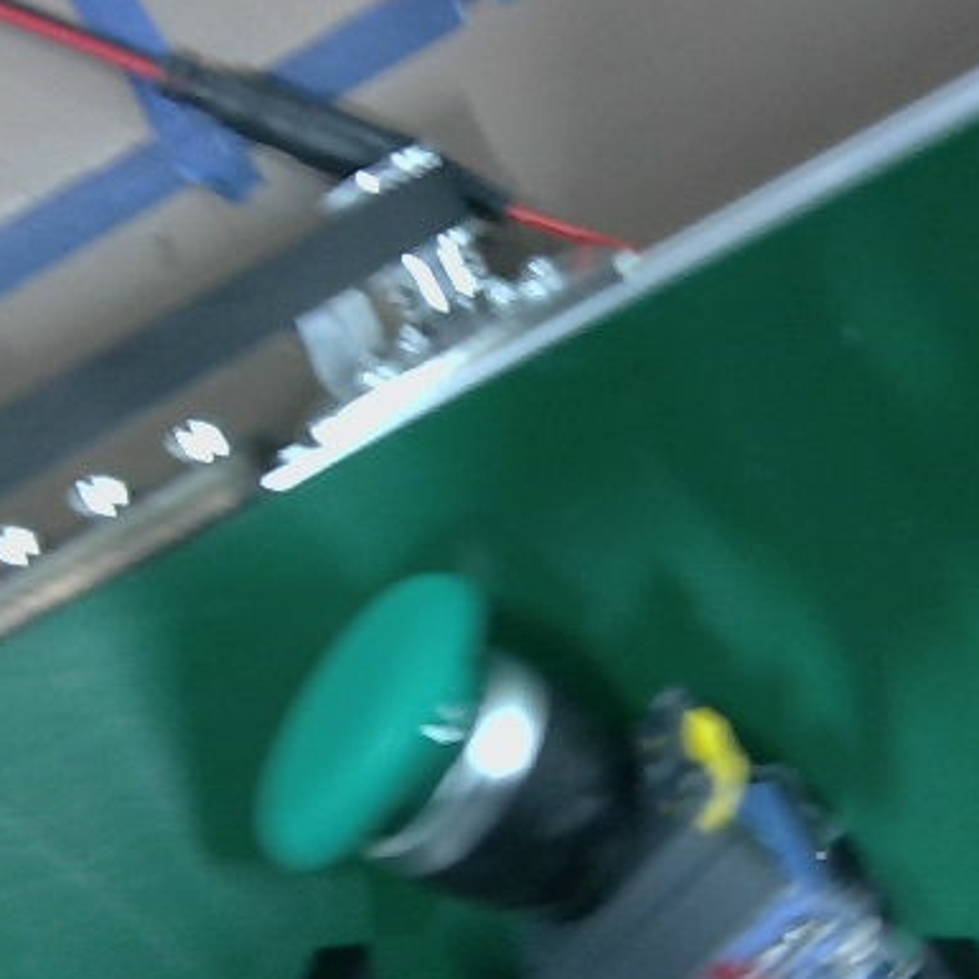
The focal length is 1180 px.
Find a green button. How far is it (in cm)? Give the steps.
Location: (369, 736)
Endpoints: (280, 863), (472, 585)
Size in the image = sqrt((472 - 280)**2 + (863 - 585)**2) = 338 px
Actual size ~ 4.3 cm
Distance = focal length * actual size / size in the image = 1180 * 4.3 / 338 = 15.0 cm
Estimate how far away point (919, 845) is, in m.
0.174
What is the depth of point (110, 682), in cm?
15.2
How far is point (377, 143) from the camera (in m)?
0.198
